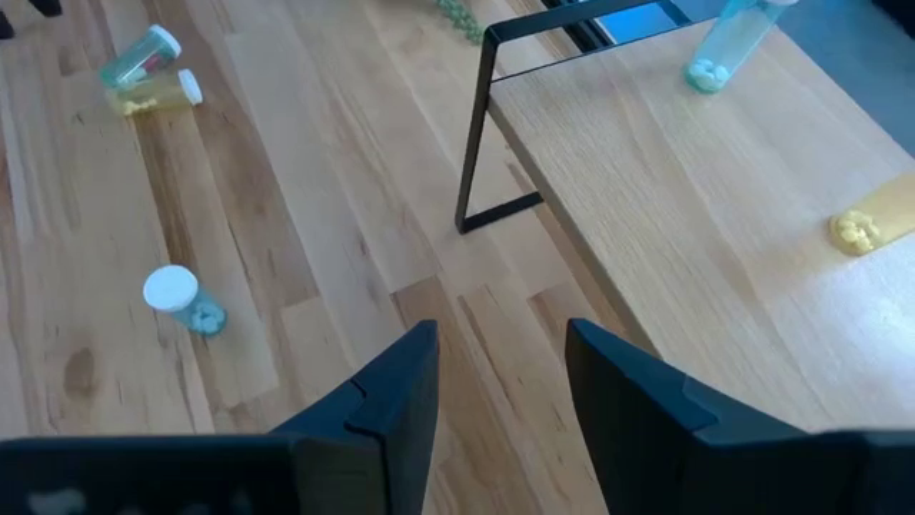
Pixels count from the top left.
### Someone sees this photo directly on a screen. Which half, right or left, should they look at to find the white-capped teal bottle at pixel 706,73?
right

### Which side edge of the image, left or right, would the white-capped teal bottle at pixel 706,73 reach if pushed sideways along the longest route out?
left

